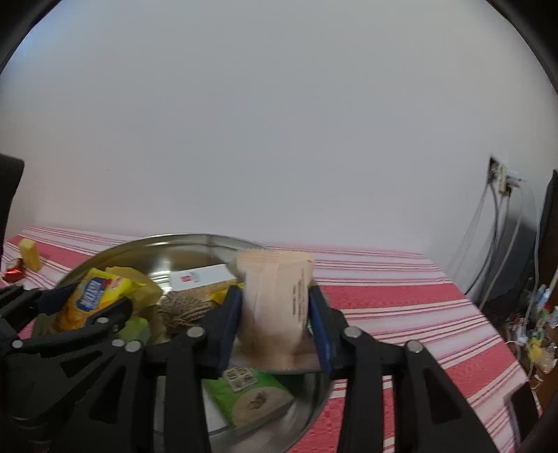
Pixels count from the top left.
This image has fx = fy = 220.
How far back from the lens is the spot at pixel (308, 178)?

It's about 342 millimetres away.

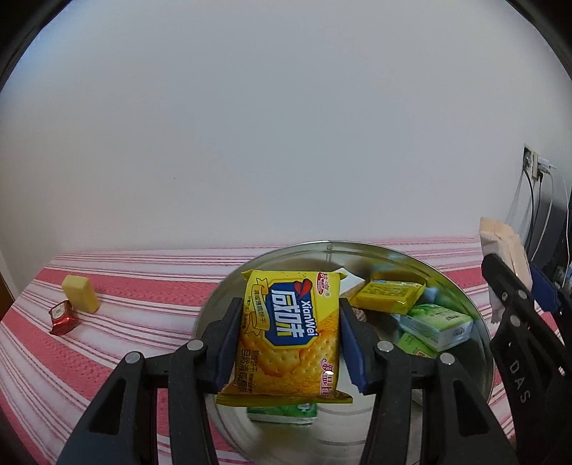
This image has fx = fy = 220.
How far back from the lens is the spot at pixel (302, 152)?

It's about 336 millimetres away.

